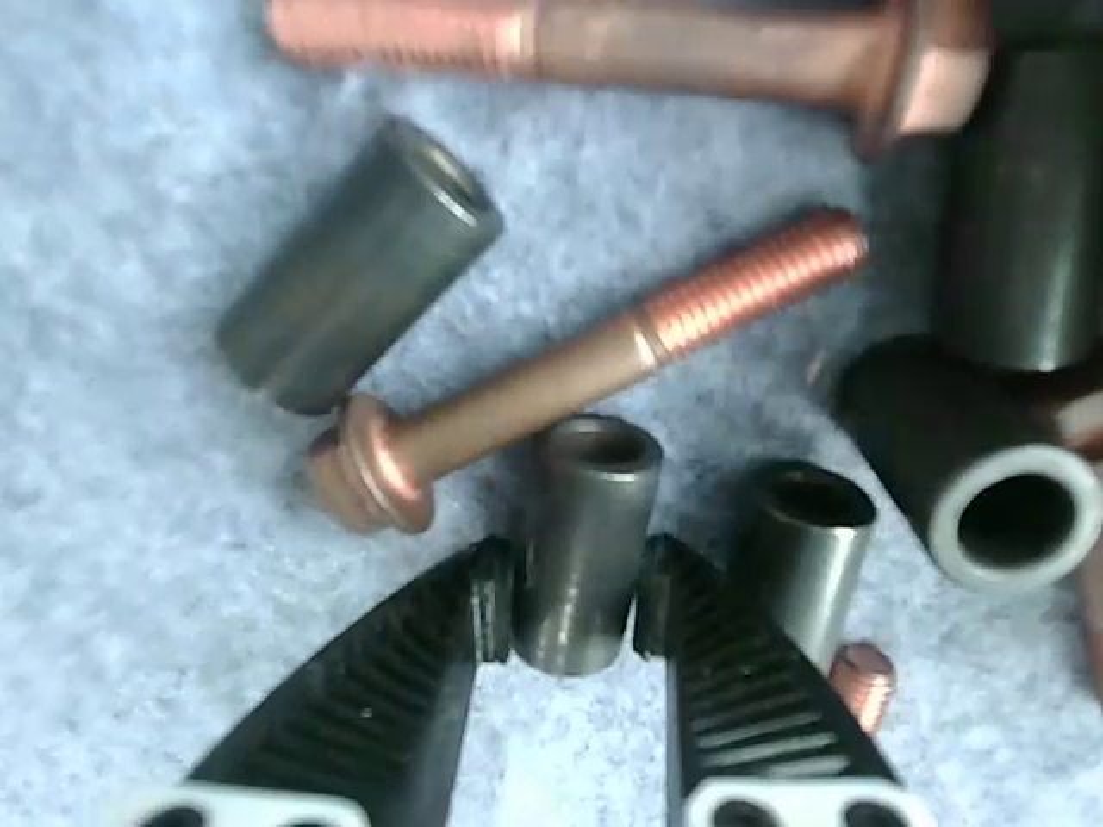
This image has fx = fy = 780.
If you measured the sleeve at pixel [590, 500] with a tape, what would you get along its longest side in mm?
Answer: Maybe 38 mm.
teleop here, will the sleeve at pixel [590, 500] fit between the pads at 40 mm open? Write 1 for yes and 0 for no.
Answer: 1
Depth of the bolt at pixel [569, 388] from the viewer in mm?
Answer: It's 97 mm away.
